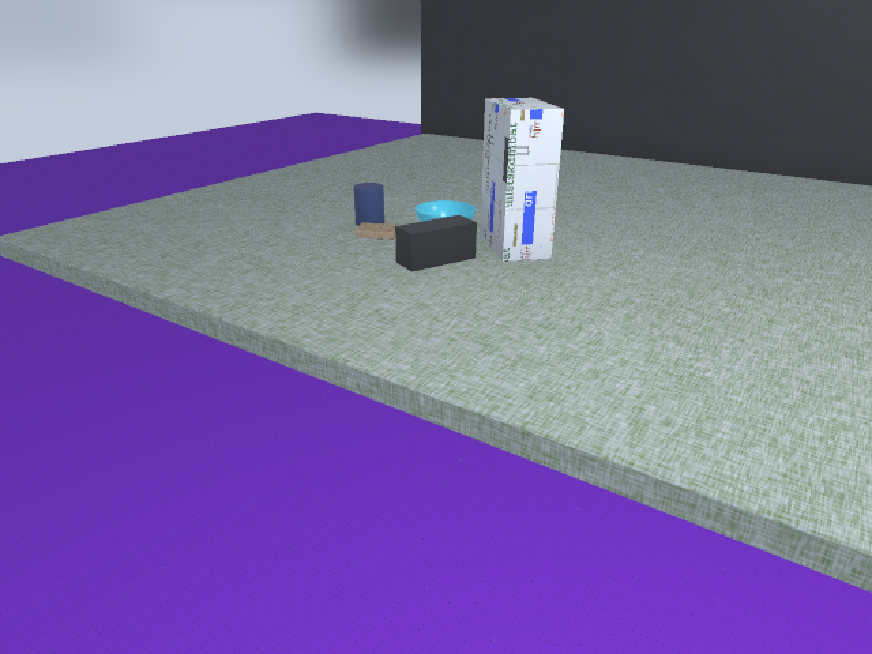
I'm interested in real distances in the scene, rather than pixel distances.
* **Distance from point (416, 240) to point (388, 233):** 135 mm
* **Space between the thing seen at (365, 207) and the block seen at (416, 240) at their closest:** 149 mm
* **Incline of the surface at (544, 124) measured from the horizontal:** 90°
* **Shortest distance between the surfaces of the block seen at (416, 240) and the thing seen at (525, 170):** 31 mm
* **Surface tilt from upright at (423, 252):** 0°
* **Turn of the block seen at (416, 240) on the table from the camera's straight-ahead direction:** 57°
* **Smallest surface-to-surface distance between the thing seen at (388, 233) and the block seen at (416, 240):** 83 mm
